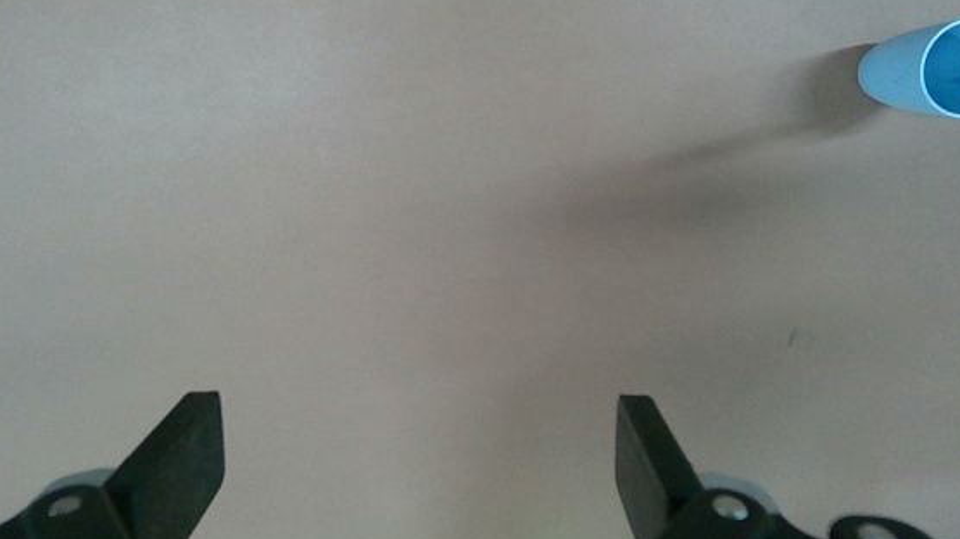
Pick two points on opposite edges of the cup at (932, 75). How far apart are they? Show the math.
True size ~ 7.0 cm
Edges: (932, 26), (932, 114)
Size in pixels = 114 - 26 = 88 px
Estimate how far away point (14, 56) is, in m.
0.611
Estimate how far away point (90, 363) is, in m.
0.652
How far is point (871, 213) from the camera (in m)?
0.644
